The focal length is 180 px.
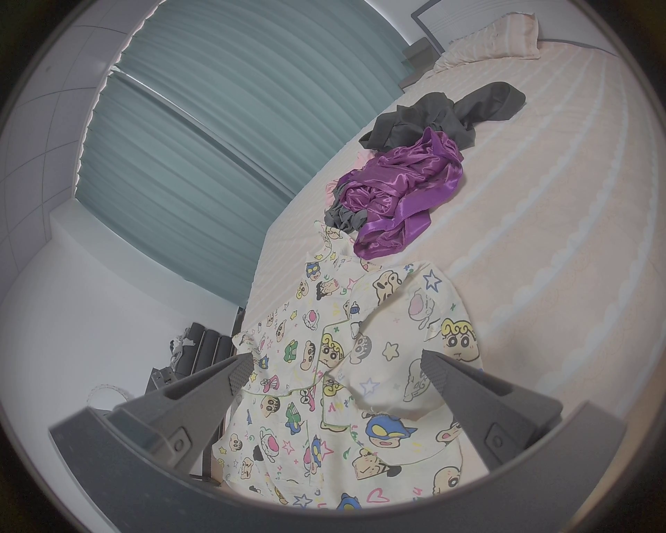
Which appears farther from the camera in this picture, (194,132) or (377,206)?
(194,132)

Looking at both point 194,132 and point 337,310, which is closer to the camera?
point 337,310

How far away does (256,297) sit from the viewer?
68.3cm

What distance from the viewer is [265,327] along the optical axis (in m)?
0.475

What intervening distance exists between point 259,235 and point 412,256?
175.1 centimetres

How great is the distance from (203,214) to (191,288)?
0.949 m

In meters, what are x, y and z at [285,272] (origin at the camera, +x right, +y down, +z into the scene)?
(-0.151, 0.019, 0.573)

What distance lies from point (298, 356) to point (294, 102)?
1631 mm

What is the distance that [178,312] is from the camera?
1.531 m

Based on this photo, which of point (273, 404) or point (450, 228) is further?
point (273, 404)

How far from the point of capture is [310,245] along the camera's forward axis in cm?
53.9

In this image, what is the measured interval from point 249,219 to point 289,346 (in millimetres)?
1585

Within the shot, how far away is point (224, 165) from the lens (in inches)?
49.50

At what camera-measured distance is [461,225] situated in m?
0.206

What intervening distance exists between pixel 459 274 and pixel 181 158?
77.60 inches

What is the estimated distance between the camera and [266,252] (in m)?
0.976

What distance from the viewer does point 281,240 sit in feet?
2.704

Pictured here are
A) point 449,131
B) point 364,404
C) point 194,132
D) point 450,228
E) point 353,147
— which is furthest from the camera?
point 194,132

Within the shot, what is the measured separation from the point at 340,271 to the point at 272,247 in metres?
0.721

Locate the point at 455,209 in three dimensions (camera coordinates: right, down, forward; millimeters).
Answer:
(180, -83, 224)

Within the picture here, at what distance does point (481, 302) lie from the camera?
14.7 cm

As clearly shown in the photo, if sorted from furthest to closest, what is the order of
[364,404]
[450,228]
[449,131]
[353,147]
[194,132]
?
[194,132] → [353,147] → [449,131] → [450,228] → [364,404]

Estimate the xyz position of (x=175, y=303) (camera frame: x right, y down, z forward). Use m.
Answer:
(-1.713, 0.406, 1.552)
